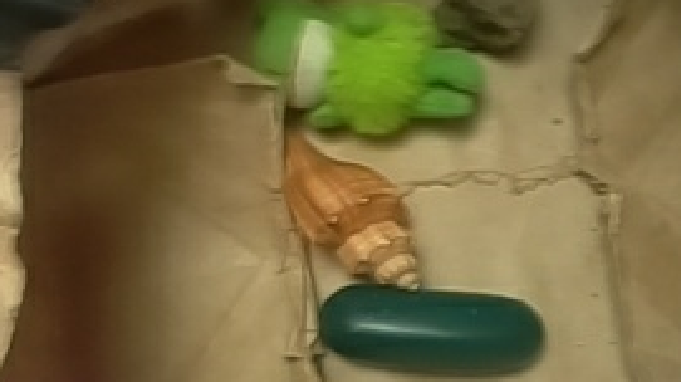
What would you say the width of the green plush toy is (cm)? Roughly 4.4 centimeters.
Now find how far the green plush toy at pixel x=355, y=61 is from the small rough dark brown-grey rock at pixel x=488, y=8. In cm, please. Roughly 4.7 centimeters.
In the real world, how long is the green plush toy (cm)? Roughly 7.4 centimeters.
